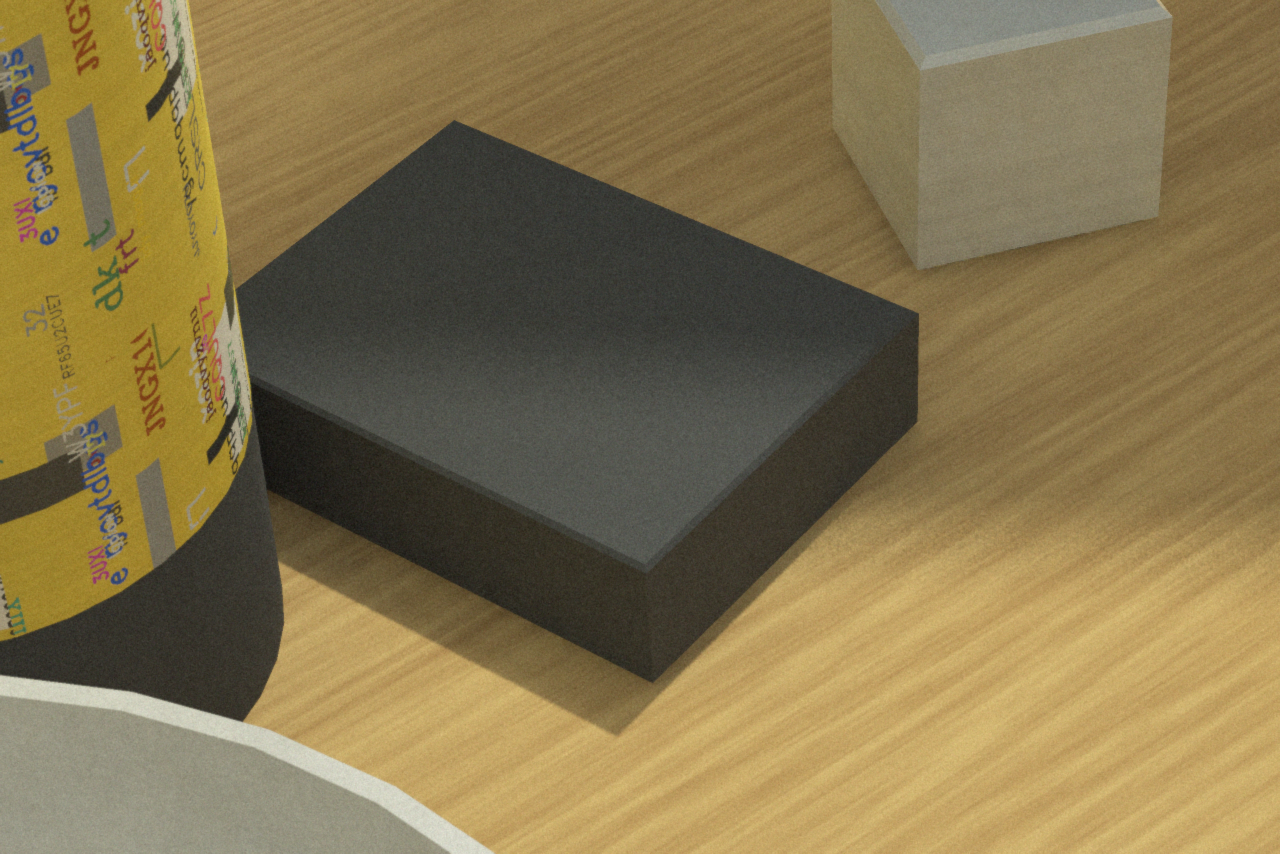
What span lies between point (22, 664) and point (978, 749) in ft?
0.439

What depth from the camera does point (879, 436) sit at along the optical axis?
1.670ft

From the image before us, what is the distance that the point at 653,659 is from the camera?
18.69 inches

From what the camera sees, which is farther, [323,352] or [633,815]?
[323,352]

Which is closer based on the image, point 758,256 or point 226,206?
point 758,256

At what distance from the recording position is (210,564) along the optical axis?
1.492 feet

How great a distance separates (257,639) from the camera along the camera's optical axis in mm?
476

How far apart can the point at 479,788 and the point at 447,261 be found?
3.71 inches

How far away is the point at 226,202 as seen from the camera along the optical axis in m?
0.572

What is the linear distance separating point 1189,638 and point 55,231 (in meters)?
0.180

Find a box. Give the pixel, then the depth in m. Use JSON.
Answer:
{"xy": [566, 392], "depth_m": 0.493}

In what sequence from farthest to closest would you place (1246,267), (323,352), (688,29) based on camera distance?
1. (688,29)
2. (1246,267)
3. (323,352)

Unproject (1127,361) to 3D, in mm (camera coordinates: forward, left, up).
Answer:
(529, -78, 11)

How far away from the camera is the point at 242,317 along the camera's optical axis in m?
0.510

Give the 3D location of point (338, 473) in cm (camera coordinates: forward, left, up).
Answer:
(49.8, 4.6, -0.7)

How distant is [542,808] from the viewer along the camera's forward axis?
461mm

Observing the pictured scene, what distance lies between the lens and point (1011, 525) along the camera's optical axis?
501mm

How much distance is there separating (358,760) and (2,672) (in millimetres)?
57
